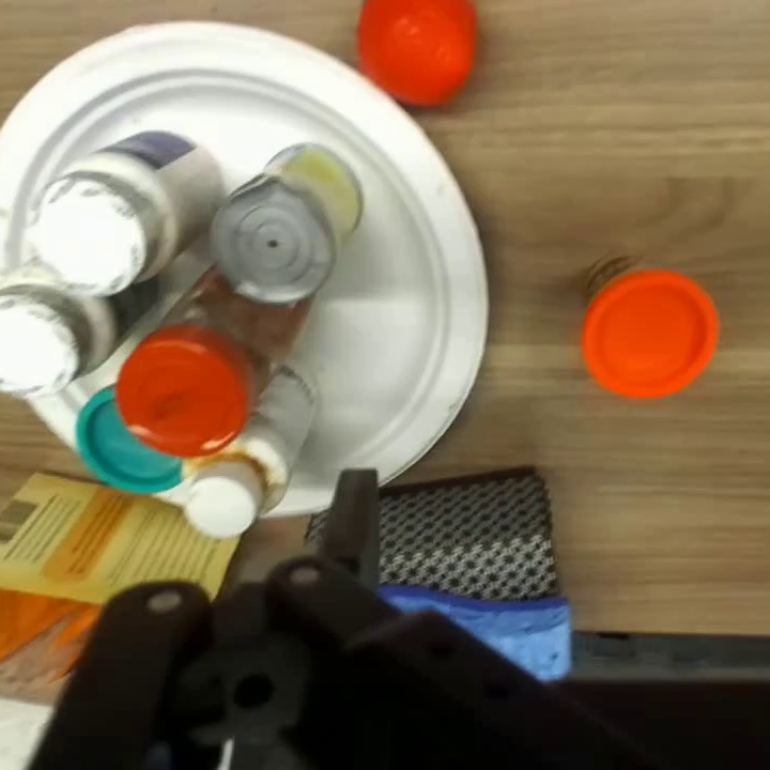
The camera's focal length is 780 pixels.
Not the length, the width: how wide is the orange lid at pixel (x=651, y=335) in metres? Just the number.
0.054

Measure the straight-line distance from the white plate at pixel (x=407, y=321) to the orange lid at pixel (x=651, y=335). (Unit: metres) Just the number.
0.110

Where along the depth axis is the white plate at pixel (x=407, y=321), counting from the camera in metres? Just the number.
0.355

